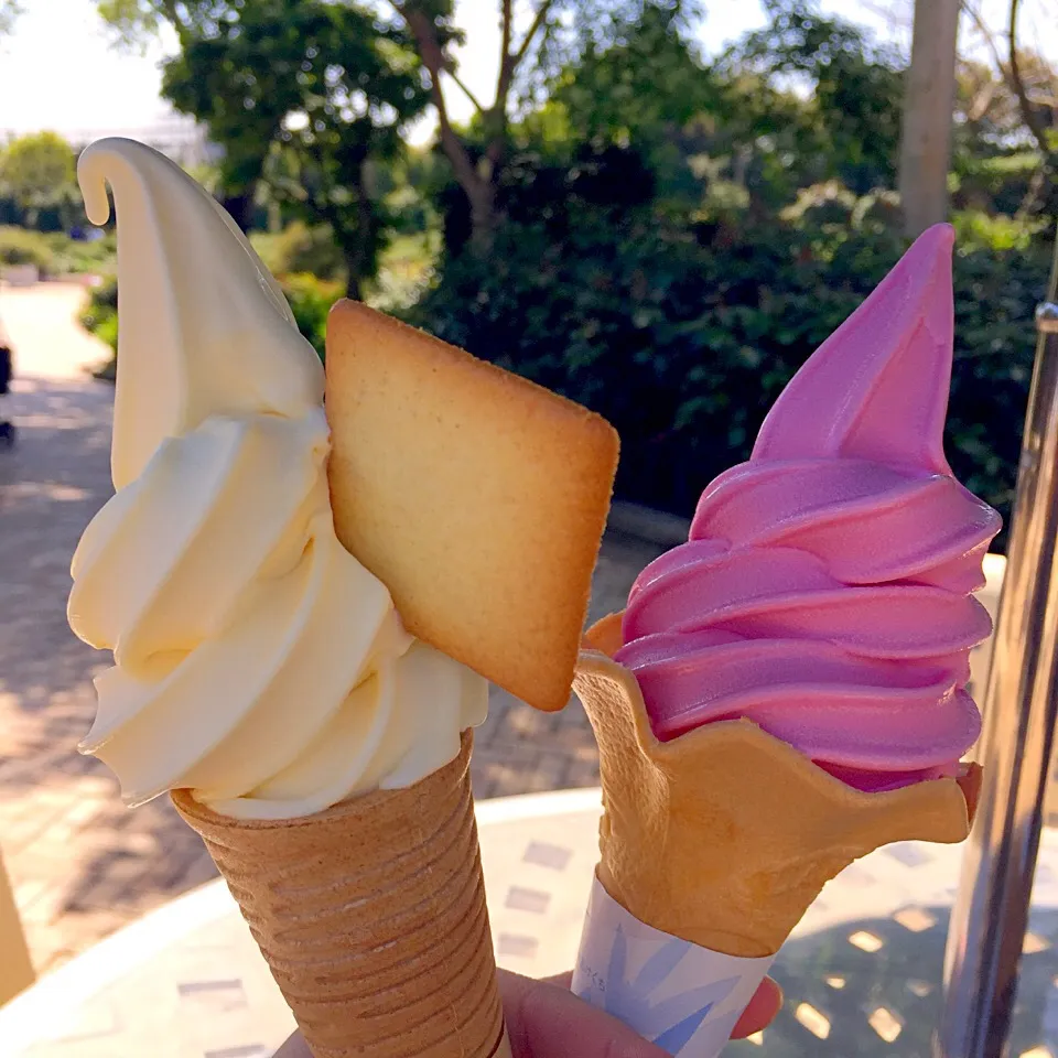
Q1. Please tell me the depth of the golden brown biscuit as seen from the camera. (Unit: centimetres)
A1. 23.2

Q2. Determine whether the swirl of soft serve at (234, 541) is located at a distance greater than 45 cm from the camera. (yes/no)
A2. no

Q3. What depth does the camera see the point at (117, 751) at, in centimetres?
A3. 24.4

Q4. If I'm looking through this camera, how far away is the point at (462, 899), in centimetres?
A4. 26.3

Q5. Can you estimate how far the golden brown biscuit at (468, 499) is from the swirl of soft serve at (234, 541), in centimetres?
A5. 3.9

Q6. Say the depth of the point at (257, 347). (Unit: centimetres)
A6. 24.7

